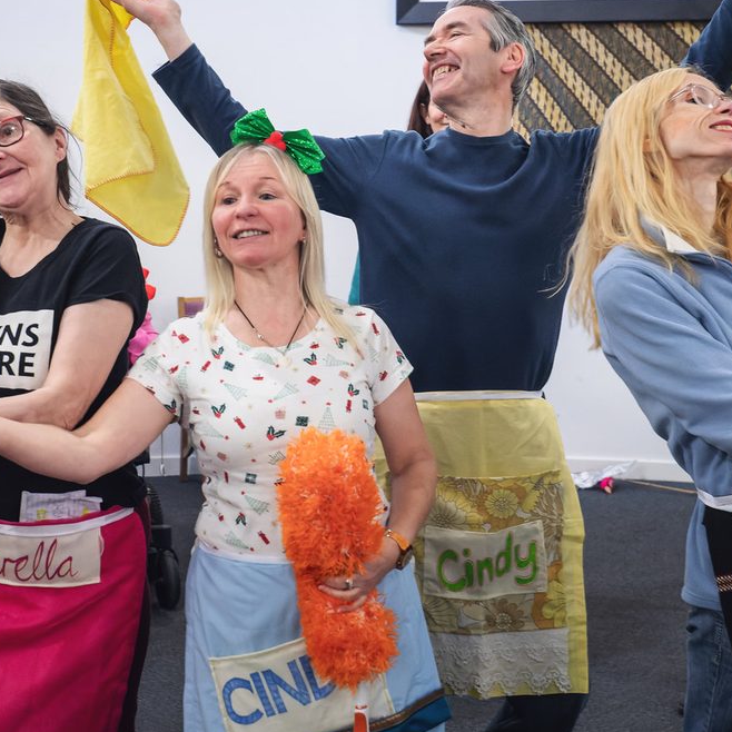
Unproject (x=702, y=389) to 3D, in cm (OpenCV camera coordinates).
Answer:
(43, 3, 141)

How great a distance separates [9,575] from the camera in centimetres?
171

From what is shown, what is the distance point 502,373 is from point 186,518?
3.26 meters

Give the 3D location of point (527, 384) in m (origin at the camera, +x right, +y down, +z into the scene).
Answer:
(0.30, 0.03, 2.01)

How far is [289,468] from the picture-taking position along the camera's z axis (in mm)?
1441

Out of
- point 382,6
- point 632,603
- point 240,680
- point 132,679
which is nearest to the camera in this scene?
point 240,680

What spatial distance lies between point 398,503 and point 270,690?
0.33m

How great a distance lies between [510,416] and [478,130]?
1.74ft

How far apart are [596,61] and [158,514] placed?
3.27 m

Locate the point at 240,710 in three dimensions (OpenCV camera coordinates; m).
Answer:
(-0.17, 0.48, 1.51)

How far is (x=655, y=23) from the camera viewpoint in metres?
5.54

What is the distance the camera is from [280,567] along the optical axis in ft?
5.00

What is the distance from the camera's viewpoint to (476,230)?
1.92 metres

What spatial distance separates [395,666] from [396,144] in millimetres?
949

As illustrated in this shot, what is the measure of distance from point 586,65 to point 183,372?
4527 millimetres

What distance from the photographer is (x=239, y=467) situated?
154 centimetres

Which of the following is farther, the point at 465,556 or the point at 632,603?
the point at 632,603

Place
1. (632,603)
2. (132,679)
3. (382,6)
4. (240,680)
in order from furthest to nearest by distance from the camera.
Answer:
1. (382,6)
2. (632,603)
3. (132,679)
4. (240,680)

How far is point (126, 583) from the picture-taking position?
69.6 inches

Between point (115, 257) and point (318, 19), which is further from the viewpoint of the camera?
point (318, 19)

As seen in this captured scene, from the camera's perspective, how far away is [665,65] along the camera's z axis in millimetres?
5437

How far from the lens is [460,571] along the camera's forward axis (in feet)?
6.42

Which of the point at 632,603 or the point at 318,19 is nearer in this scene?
the point at 632,603
